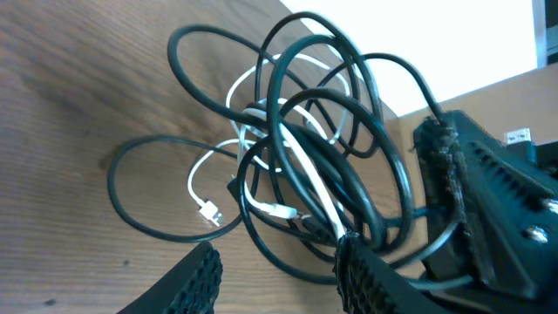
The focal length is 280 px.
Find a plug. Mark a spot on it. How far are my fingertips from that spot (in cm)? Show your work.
Where the fingertips would meet: pixel (278, 257), depth ≈ 9.5 cm
Plug: pixel (210, 213), depth ≈ 30.2 cm
Ahead = object depth - fingertip depth = 30.2 - 9.5 = 20.7 cm
Right of the fingertips ≈ -7.4 cm
Down from the fingertips ≈ 2.6 cm
Distance = sqrt(ahead^2 + right^2 + down^2) = sqrt(20.7^2 + (-7.4)^2 + 2.6^2) = 22.1 cm
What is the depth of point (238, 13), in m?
0.426
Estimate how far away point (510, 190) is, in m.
0.134
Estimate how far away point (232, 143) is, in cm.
35.0
